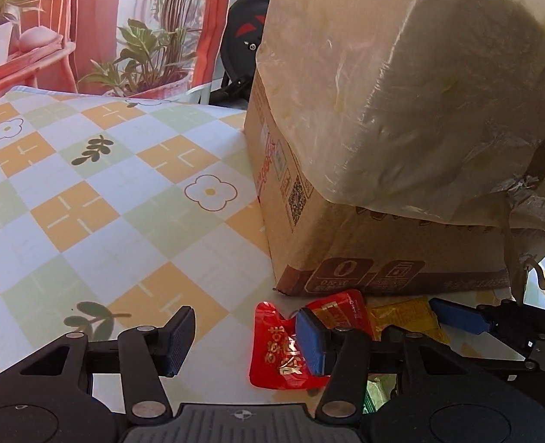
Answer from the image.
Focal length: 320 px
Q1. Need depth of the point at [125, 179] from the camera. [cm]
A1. 24.8

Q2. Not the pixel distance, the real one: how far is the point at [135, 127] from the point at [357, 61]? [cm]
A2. 25.3

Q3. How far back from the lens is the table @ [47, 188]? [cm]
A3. 21.9

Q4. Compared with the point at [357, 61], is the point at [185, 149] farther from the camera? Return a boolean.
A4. True

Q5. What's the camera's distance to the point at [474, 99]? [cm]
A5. 10.5

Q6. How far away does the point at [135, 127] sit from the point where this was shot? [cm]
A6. 29.7

